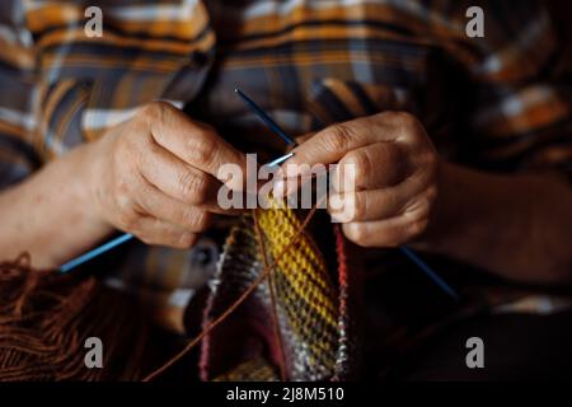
Before the grasp: does the colorful knitted piece fit within a 40 mm grip aperture? -> no
Looking at the picture, what's the actual width of the blue knitting needle located at 129,234 in millimeters? -> 4 mm
Tell me how long the knitting needle located at 404,247 is, end to end. Use millimeters. -> 242 mm
Could you tell me how long the blue knitting needle located at 129,234 is in the real world in millimeters? -> 215 mm
